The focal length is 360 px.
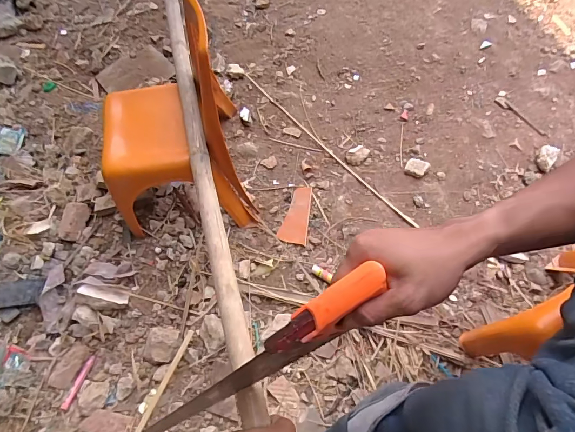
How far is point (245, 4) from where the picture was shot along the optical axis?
126.1 cm

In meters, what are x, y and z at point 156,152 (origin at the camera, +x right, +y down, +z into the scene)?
(-0.256, -0.124, 0.725)

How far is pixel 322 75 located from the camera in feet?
3.56

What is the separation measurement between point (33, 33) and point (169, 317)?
109.8 cm

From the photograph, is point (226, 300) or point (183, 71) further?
point (183, 71)

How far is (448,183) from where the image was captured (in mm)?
860

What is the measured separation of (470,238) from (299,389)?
1.655 feet

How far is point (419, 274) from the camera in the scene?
0.975 ft

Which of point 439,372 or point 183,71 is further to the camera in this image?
point 183,71

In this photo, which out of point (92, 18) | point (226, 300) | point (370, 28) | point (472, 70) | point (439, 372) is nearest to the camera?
point (226, 300)

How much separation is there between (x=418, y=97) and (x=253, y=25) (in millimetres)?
587

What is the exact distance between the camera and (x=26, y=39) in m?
1.21

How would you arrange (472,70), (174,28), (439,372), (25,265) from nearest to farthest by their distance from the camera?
(439,372), (25,265), (174,28), (472,70)

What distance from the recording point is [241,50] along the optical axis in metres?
1.14

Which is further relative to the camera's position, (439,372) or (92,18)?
(92,18)

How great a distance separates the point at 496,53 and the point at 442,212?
0.59m

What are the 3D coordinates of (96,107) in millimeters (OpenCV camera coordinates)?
(-555, -314, 1079)

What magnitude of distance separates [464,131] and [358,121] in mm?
273

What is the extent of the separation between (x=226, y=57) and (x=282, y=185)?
50.2 centimetres

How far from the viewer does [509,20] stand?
110.4 centimetres

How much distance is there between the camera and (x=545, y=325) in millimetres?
506

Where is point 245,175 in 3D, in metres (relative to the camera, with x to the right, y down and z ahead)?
(-0.106, -0.102, 0.932)

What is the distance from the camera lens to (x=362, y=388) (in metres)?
0.67
